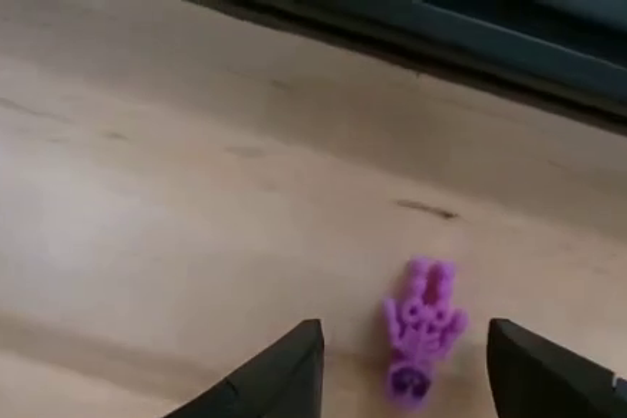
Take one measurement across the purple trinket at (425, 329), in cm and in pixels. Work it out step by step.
Actual size ≈ 3.3 cm
Opposite edges: (421, 257), (429, 389)
Size in pixels = √((429 − 421)² + (389 − 257)²) = 132 px
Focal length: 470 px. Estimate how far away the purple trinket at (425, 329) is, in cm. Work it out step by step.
Distance from the camera = focal length × actual size / size in pixels = 470 × 3.3 / 132 = 11.8 cm
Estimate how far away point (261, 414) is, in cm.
6.3
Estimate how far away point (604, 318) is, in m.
0.114
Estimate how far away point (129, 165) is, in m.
0.110
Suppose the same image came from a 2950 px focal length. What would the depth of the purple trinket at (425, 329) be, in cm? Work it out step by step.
Distance from the camera = focal length × actual size / size in pixels = 2950 × 3.3 / 132 = 73.8 cm
